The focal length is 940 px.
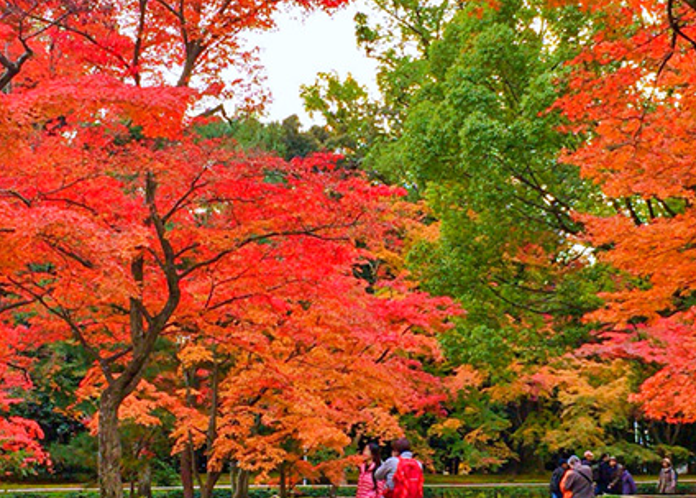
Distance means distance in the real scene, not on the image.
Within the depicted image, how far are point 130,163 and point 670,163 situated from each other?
628cm

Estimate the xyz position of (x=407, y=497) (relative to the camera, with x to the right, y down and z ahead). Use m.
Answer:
(0.70, 2.93, 11.04)

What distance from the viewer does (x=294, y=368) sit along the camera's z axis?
1502 cm

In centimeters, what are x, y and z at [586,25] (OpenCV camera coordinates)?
(507, -474, 2011)

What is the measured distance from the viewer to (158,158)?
11126mm

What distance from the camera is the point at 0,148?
36.6ft

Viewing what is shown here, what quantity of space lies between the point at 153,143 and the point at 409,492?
211 inches

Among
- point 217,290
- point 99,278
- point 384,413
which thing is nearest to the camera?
point 99,278

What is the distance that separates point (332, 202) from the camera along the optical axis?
11.7 metres

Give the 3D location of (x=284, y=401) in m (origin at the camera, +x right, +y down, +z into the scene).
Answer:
(-1.05, 2.53, 15.49)

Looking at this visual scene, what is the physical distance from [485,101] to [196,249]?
9.21m

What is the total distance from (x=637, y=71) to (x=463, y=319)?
14.3 m

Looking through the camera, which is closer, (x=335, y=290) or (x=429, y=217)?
(x=335, y=290)

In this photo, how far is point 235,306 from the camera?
45.4ft

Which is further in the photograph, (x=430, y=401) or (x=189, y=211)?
(x=430, y=401)

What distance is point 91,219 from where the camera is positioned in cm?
1036

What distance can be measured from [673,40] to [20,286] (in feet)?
28.3

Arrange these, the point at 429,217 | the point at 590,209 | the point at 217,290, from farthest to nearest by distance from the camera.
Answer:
the point at 429,217 → the point at 590,209 → the point at 217,290

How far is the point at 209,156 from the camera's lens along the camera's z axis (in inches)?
450

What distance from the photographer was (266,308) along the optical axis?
565 inches

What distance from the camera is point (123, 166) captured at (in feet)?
36.3

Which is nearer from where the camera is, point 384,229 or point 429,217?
point 384,229

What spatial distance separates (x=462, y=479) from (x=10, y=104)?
2916 centimetres
